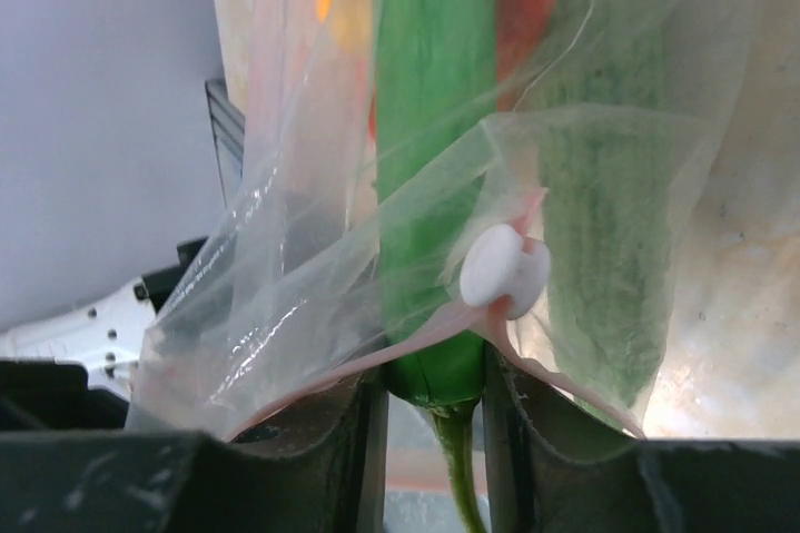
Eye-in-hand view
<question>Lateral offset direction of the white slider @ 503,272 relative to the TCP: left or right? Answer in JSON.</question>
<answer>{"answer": "right"}</answer>
